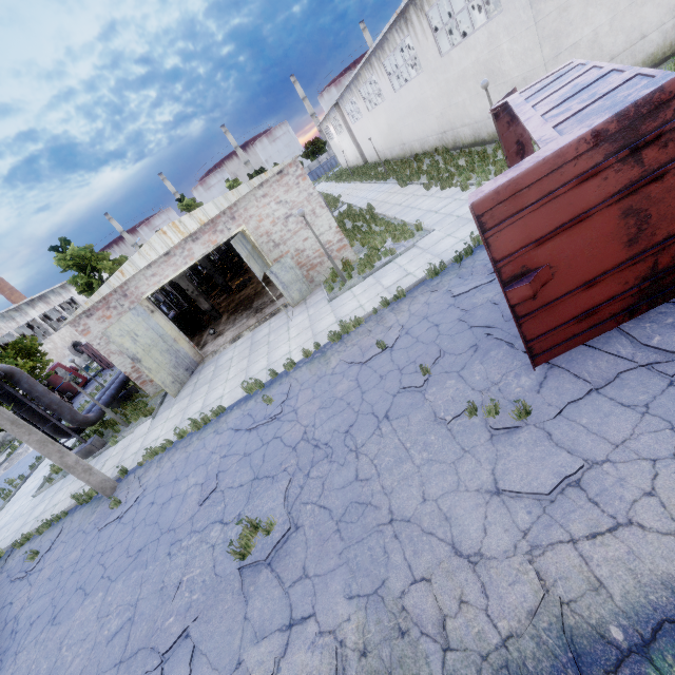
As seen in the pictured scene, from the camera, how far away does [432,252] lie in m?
11.8

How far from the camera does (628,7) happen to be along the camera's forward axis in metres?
12.5

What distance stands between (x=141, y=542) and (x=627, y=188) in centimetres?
1163

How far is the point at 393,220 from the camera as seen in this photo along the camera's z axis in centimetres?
1752

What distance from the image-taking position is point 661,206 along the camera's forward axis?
462 centimetres

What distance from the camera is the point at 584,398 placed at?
493 cm

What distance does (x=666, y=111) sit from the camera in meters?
4.09

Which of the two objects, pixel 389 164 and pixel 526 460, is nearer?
pixel 526 460

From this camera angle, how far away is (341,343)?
1038 cm

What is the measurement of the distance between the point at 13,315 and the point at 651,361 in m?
52.1

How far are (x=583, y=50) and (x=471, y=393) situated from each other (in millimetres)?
15442

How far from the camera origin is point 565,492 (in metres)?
4.16

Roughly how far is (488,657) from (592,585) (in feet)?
4.18

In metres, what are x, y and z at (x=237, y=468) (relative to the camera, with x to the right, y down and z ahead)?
(-2.46, 3.24, 8.32)

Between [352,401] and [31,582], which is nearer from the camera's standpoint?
[352,401]

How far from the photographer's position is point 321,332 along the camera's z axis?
11.8 m

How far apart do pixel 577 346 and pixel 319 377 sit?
6.08 metres

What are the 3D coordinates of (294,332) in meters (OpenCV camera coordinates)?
(-1.67, -0.19, 13.17)

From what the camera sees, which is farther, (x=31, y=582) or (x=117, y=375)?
(x=117, y=375)

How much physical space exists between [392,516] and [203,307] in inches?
759

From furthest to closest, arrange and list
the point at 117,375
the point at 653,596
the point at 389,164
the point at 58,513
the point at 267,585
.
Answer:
the point at 389,164 → the point at 117,375 → the point at 58,513 → the point at 267,585 → the point at 653,596

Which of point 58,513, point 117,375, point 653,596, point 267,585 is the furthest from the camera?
point 117,375

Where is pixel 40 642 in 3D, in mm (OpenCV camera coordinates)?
(-6508, 6693, 7398)
